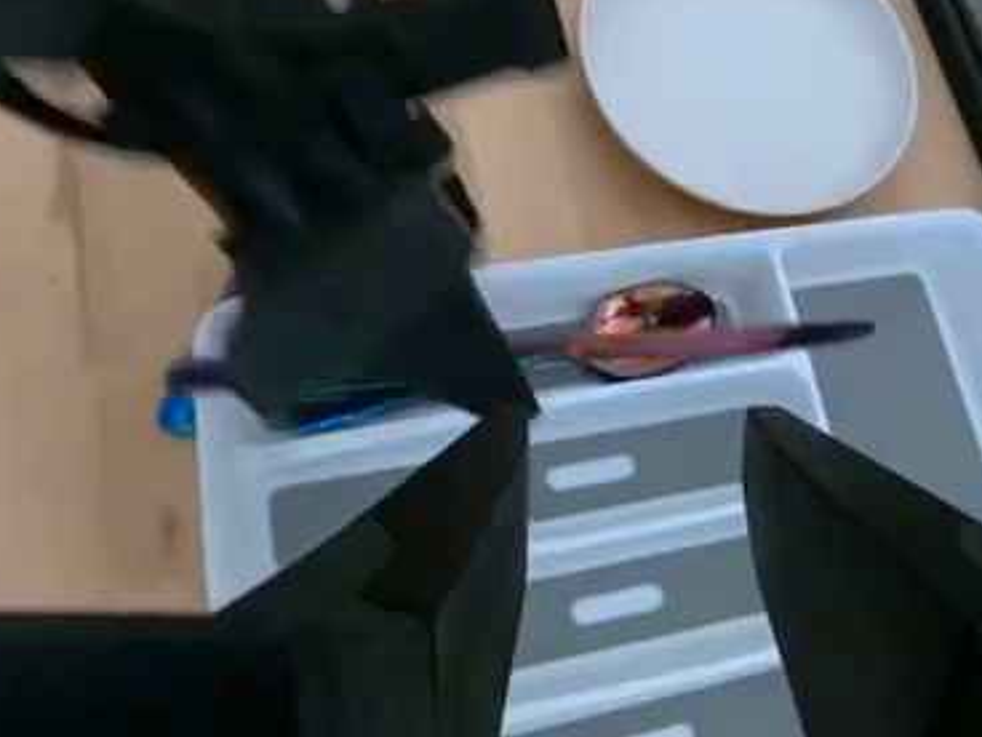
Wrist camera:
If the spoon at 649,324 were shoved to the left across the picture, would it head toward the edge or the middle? the middle
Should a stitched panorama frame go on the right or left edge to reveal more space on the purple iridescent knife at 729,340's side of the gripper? right
